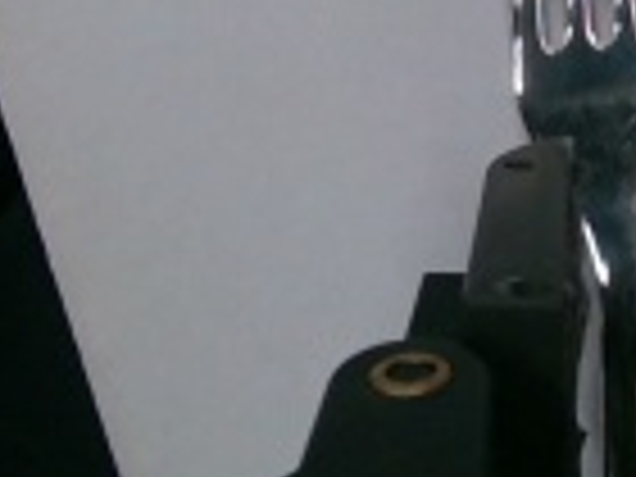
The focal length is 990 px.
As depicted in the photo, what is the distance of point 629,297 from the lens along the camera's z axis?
0.093m

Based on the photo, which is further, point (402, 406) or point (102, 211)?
point (102, 211)

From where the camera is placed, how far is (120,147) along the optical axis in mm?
140

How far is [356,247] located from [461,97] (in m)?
0.023

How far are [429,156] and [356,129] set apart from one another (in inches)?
0.42

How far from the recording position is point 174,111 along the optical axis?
0.139 metres

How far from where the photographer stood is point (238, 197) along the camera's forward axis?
5.23 inches

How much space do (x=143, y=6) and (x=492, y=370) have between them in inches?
3.57

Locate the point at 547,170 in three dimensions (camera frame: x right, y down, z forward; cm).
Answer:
(2.2, -0.6, 9.2)

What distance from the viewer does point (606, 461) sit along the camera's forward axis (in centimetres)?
8.9

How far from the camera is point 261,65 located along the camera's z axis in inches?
5.40

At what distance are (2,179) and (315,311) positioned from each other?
0.486 feet

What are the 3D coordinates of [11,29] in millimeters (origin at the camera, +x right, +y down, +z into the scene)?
(-42, -30, 151)

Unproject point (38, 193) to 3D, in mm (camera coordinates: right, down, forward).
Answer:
(-36, -6, 142)

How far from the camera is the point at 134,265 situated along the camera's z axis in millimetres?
135

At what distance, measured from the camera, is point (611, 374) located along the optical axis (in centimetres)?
9.0

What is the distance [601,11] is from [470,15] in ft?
0.085

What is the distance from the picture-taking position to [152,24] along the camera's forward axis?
0.472 ft

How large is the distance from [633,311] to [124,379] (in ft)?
0.218
